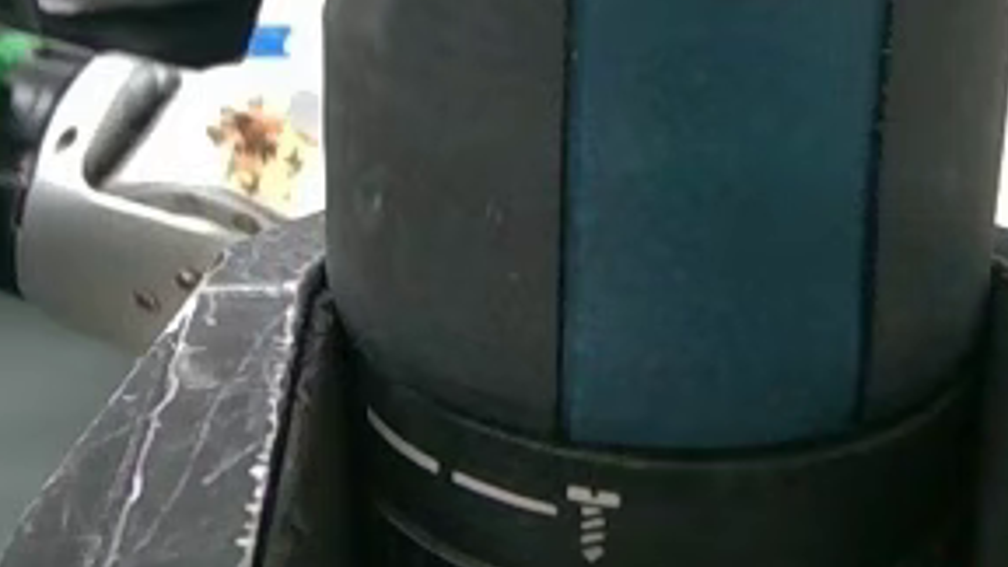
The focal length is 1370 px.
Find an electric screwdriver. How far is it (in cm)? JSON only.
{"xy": [670, 8], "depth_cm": 6.4}
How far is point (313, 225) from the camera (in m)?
0.084
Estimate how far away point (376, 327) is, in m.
0.074
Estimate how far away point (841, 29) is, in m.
0.065
